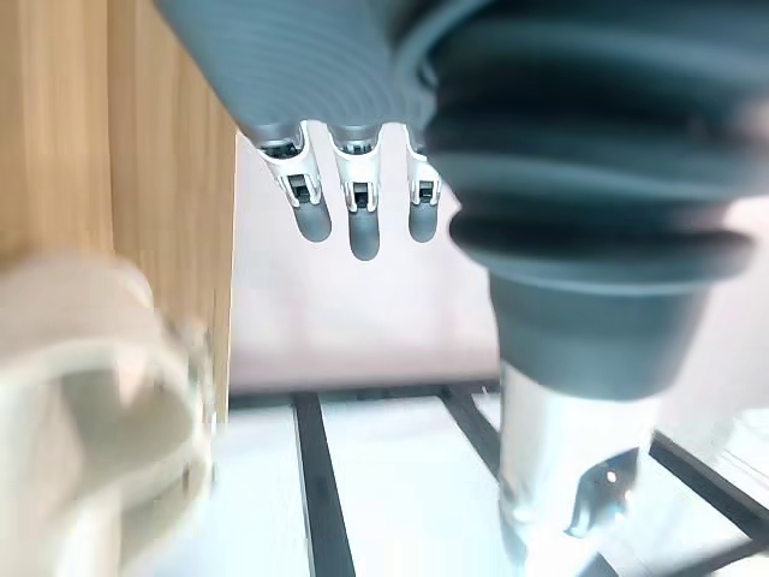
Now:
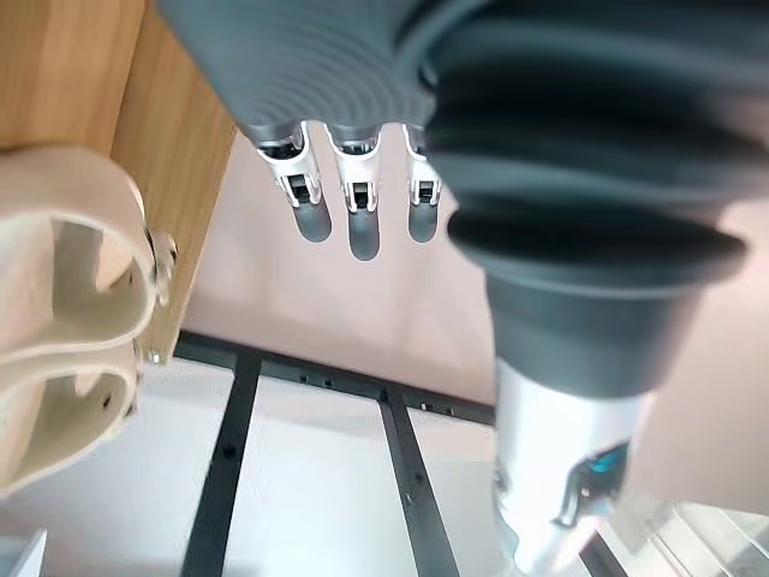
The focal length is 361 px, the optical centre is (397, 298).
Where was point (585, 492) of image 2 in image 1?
on the gripper
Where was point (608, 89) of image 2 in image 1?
on the gripper
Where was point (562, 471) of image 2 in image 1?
on the gripper
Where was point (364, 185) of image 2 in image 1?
on the gripper
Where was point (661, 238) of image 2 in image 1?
on the gripper
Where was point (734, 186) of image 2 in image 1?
on the gripper
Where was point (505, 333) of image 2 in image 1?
on the gripper
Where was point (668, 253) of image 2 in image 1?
on the gripper
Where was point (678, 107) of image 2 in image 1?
on the gripper
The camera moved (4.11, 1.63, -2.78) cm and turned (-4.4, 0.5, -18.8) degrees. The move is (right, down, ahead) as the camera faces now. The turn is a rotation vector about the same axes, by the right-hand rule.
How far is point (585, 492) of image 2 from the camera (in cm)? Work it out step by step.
Match in image 1: it moves with the camera, so can't triangulate
Estimated depth ≈ 6.8 cm
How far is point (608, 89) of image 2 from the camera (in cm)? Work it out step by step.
Match in image 1: it moves with the camera, so can't triangulate
Estimated depth ≈ 4.2 cm
